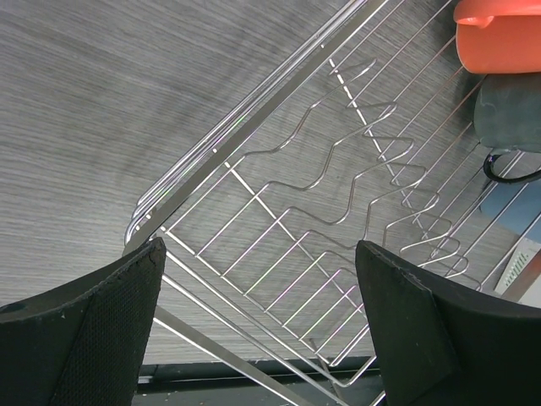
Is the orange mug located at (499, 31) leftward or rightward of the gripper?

That's right.

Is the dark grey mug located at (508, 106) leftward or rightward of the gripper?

That's right.

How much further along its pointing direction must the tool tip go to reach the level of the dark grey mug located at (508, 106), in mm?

Approx. 178 millimetres.

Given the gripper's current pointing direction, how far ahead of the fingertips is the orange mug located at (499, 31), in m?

Something like 0.187 metres.

